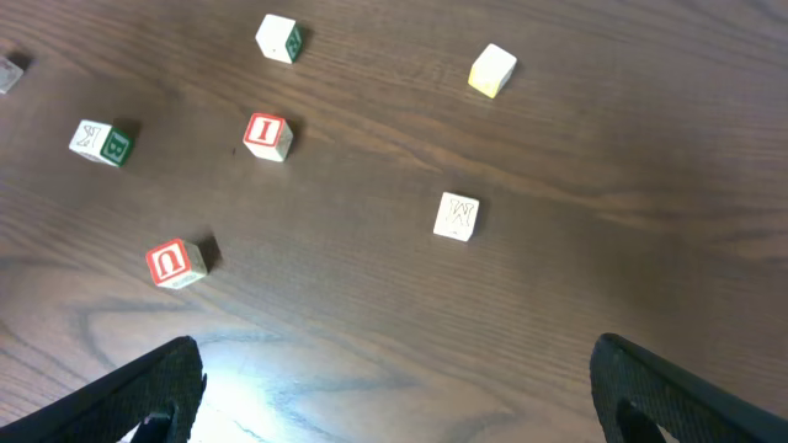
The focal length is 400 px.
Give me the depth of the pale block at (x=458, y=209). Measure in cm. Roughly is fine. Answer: I'd say 33 cm.
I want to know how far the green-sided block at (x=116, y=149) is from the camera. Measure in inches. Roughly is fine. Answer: 14 in, roughly.
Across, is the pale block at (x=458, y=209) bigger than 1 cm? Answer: Yes
